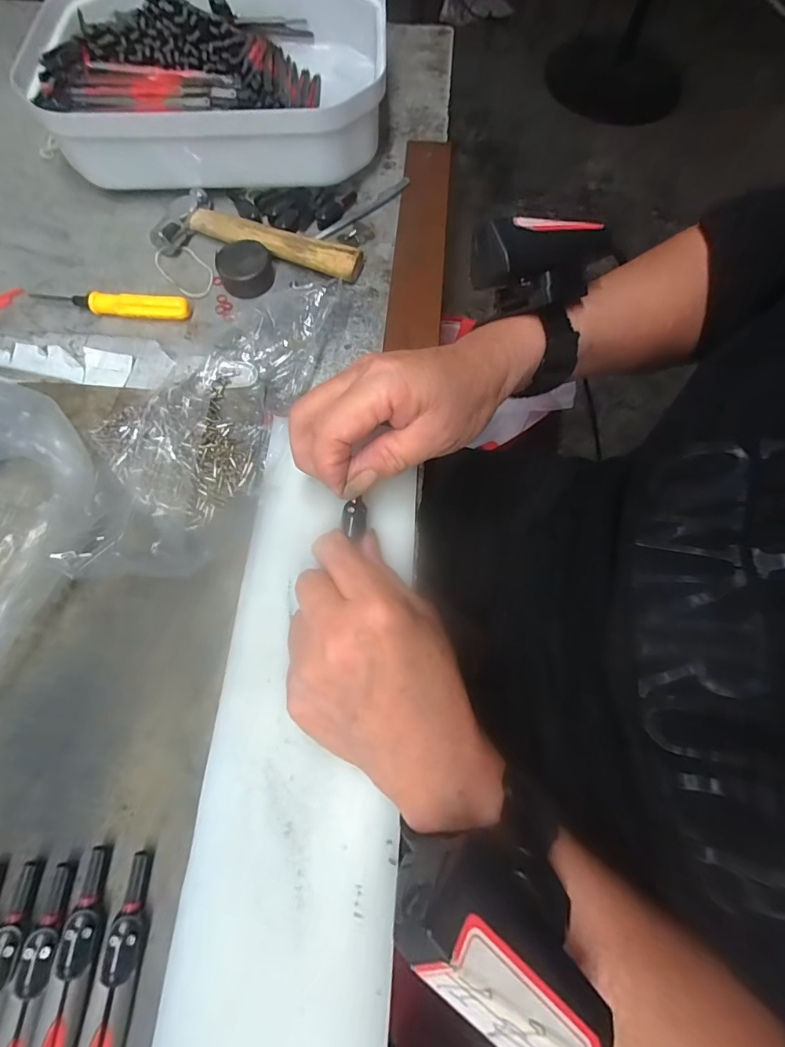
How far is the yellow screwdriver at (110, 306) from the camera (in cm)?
33.8
